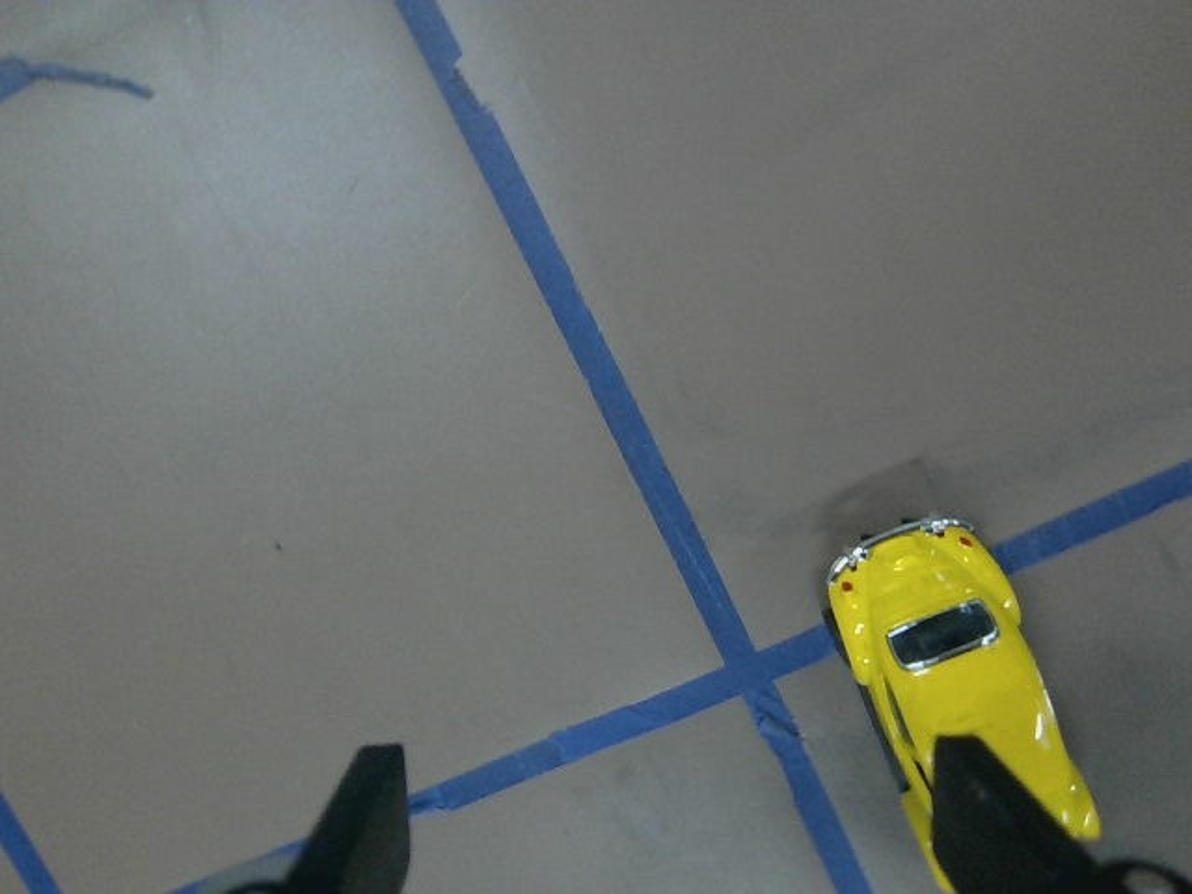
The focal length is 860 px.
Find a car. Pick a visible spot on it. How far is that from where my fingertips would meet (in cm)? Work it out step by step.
Where the fingertips would meet: at (665, 765), depth ≈ 16.0 cm
Car: at (921, 615), depth ≈ 22.4 cm
Ahead = object depth - fingertip depth = 22.4 - 16.0 = 6.4 cm
Right of the fingertips ≈ 7.1 cm
Down from the fingertips ≈ -1.5 cm
Total distance = sqrt(ahead^2 + right^2 + down^2) = sqrt(6.4^2 + 7.1^2 + (-1.5)^2) = 9.7 cm
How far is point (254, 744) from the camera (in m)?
0.269
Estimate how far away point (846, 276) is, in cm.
23.7
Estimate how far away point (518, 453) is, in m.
0.250
